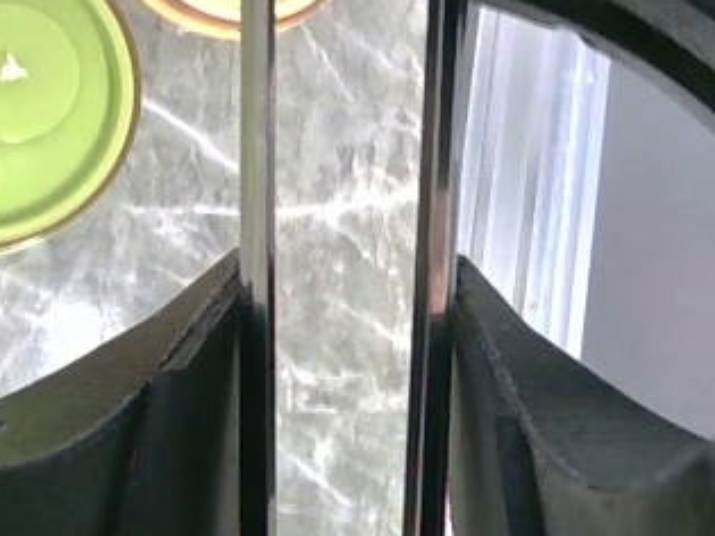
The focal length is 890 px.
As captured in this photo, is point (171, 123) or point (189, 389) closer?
point (189, 389)

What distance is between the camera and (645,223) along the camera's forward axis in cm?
48.2

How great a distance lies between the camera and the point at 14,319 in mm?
318

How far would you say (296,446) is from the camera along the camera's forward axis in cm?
38.2

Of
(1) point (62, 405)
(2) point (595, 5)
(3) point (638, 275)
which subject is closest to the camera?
(1) point (62, 405)

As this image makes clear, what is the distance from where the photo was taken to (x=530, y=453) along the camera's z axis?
7.3 cm

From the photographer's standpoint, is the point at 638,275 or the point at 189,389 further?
the point at 638,275

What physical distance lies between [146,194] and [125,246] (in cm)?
2.1

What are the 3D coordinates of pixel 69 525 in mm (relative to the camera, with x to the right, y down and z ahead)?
(-20, 17, 63)

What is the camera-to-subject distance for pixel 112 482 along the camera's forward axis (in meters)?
0.072

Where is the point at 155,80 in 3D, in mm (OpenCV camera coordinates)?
(-77, -72, 336)

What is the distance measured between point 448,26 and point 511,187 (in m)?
0.327

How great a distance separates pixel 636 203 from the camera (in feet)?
1.568

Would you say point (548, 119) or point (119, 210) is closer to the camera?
point (119, 210)

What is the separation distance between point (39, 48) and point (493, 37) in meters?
0.214

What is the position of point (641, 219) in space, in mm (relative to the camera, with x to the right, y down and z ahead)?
(155, -27, 481)

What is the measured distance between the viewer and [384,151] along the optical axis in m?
0.392

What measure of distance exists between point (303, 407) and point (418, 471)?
10.37 inches

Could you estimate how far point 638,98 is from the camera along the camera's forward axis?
472 millimetres

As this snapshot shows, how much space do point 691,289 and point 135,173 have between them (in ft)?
1.075

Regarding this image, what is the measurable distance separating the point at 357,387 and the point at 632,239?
182 mm

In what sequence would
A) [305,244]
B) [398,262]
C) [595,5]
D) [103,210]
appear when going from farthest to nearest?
[398,262] > [305,244] > [103,210] > [595,5]

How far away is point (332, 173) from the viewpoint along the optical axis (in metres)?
0.380
